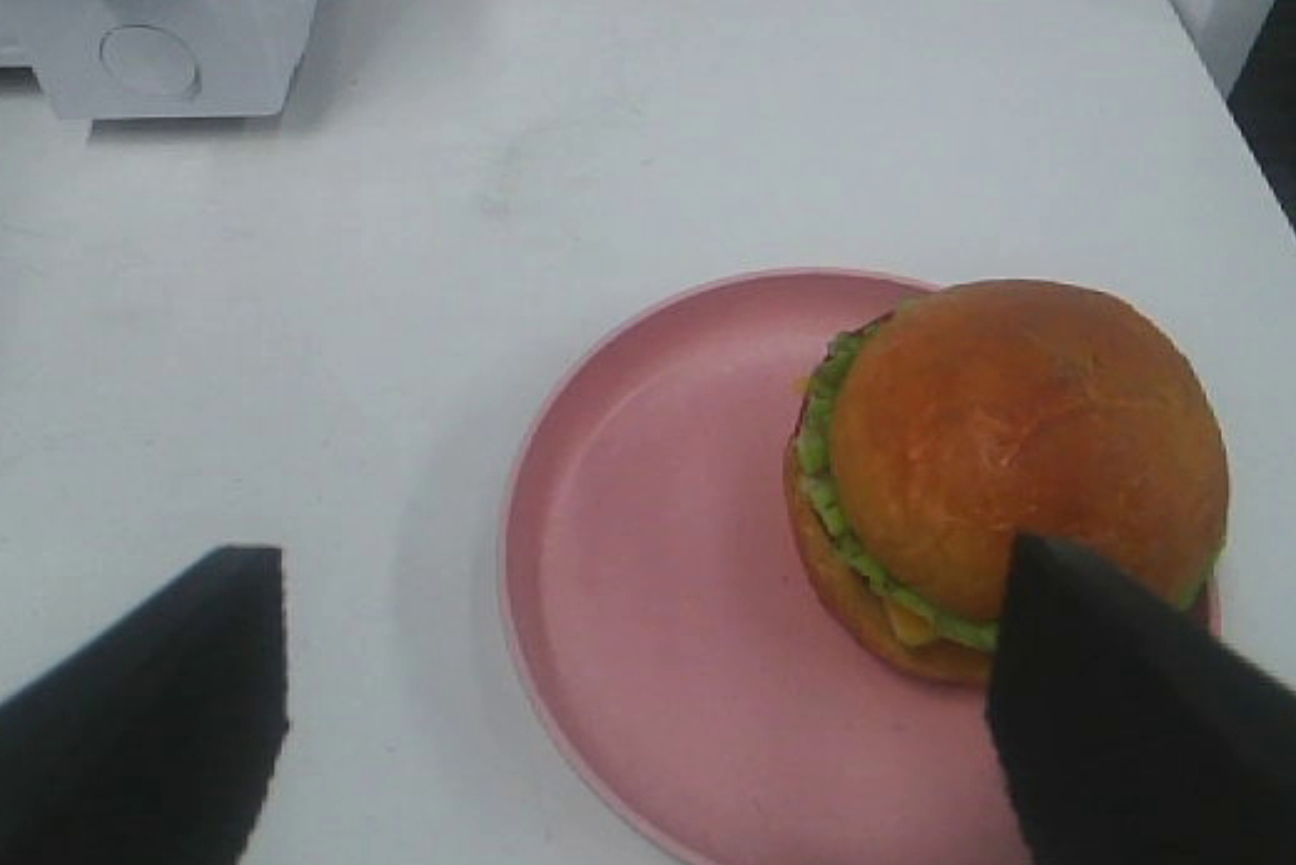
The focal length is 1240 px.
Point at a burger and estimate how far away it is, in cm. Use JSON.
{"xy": [1010, 462], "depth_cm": 30.8}
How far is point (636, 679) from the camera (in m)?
0.366
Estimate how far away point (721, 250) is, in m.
0.484
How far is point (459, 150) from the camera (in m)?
0.521
